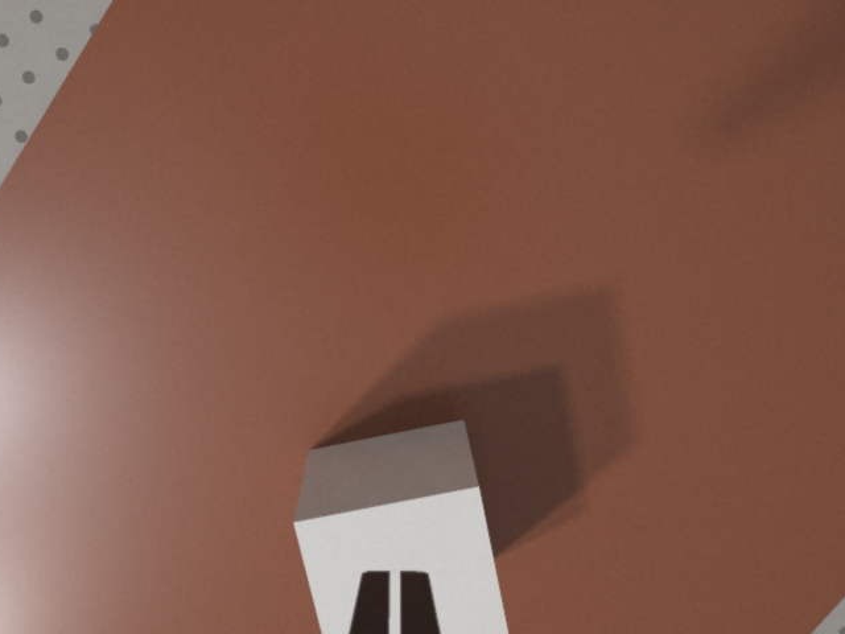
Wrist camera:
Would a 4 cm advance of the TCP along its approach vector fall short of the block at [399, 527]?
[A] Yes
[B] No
[A]

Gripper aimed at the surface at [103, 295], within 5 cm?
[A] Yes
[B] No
[B]

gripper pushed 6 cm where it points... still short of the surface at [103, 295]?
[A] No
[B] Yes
[B]

